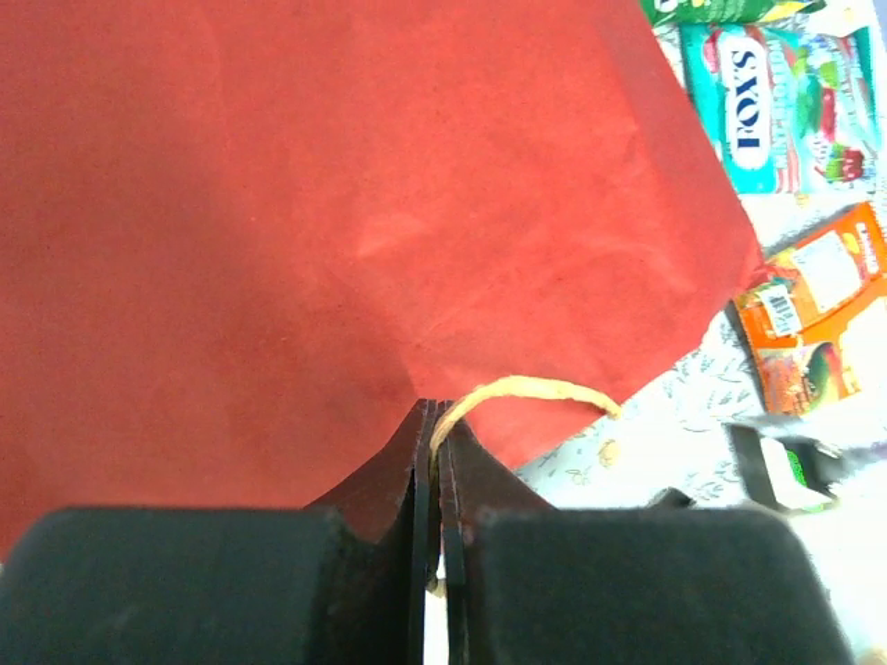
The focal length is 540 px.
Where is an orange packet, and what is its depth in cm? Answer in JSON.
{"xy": [814, 322], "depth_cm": 39.7}
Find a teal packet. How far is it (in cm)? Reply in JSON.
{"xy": [783, 100], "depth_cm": 40.6}
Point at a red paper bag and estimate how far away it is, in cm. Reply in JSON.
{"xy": [291, 220], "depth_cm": 18.9}
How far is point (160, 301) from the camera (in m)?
0.183
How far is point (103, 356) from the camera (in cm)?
17.9
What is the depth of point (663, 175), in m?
0.190
